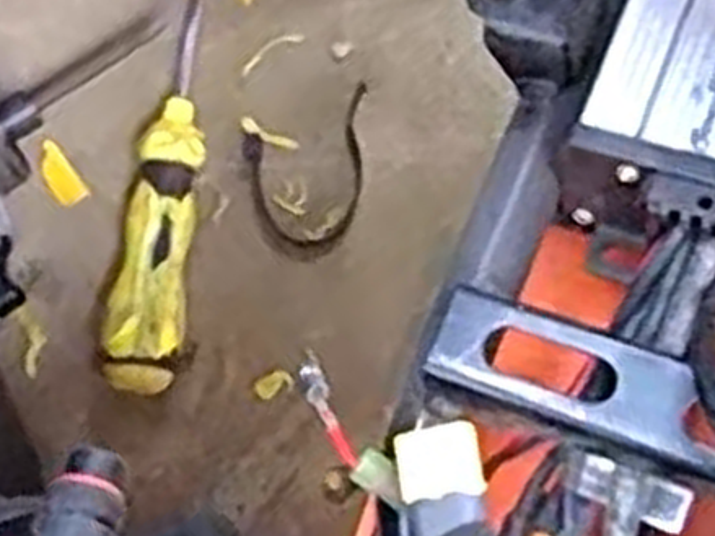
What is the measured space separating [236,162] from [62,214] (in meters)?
0.08

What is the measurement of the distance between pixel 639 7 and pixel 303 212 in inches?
10.11

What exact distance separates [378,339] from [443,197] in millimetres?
65

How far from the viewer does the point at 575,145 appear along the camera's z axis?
0.945 ft

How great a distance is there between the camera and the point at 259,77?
55.7 centimetres

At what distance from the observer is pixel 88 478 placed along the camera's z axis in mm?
221

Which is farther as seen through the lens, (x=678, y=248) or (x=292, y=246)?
(x=292, y=246)

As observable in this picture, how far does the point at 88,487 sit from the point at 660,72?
0.16 m

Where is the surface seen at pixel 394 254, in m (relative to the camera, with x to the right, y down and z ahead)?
(0.016, -0.006, 0.527)

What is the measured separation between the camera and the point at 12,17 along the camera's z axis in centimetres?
57.7

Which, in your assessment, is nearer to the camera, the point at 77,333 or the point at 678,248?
the point at 678,248

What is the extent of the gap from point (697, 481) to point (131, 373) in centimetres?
28.8

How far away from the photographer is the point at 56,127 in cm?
55.0

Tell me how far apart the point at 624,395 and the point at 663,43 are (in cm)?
8.5

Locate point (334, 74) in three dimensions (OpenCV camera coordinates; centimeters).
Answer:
(-1.0, -8.4, 55.5)

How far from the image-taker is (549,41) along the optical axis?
296 mm

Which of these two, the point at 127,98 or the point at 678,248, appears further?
the point at 127,98

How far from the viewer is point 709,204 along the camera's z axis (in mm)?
277

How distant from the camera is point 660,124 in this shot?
11.34 inches

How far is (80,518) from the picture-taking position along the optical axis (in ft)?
0.71

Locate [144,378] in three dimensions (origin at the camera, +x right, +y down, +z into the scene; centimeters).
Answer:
(-8.2, 4.3, 50.6)
